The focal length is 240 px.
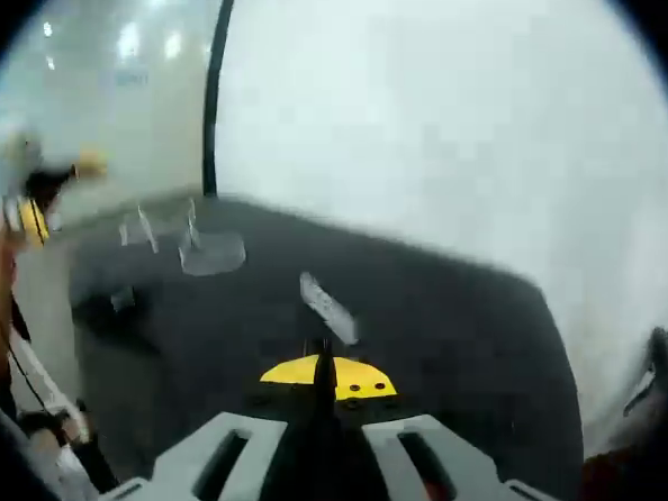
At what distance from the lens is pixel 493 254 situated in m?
0.499

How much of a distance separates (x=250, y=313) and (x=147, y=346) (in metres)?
0.150

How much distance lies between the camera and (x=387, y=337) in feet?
0.917

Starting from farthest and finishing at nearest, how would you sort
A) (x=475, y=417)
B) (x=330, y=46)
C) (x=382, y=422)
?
(x=330, y=46) > (x=475, y=417) > (x=382, y=422)

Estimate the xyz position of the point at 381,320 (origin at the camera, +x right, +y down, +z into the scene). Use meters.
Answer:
(0.065, 0.096, 0.311)

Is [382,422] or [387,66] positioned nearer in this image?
[382,422]

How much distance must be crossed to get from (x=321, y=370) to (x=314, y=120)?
70.9 centimetres

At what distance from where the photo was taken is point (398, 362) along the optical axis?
0.788 feet

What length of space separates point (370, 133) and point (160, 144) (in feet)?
2.760

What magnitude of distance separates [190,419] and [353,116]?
704 mm

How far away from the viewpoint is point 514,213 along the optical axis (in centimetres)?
44.2

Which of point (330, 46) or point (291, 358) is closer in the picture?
point (291, 358)

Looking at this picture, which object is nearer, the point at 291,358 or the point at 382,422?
the point at 382,422

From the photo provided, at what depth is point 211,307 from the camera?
0.301 m

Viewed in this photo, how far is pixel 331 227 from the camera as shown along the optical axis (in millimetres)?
678

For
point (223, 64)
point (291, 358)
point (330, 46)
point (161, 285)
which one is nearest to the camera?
point (291, 358)

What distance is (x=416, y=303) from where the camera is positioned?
350 millimetres

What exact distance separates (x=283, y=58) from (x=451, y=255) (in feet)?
2.683

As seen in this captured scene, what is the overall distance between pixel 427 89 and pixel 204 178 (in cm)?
99.8

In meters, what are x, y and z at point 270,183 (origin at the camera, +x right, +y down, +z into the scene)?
(-0.228, -0.241, 0.812)

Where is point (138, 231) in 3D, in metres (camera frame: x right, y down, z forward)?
(-0.577, -0.054, 0.529)

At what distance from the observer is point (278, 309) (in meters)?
0.317

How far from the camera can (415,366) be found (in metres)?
0.234
